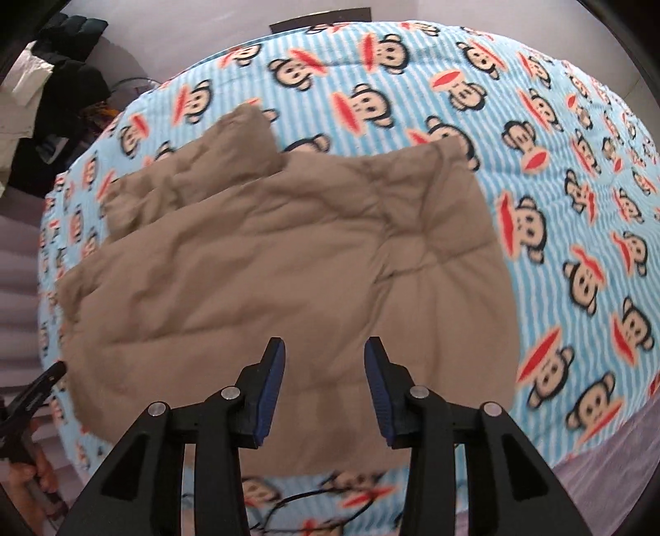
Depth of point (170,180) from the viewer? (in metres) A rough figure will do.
around 0.23 m
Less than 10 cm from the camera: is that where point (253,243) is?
nope
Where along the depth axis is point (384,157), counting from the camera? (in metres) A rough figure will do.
around 0.20 m
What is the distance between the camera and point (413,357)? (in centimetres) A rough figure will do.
around 18 cm
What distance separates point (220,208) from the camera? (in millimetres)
around 188 mm
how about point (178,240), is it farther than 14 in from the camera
nope
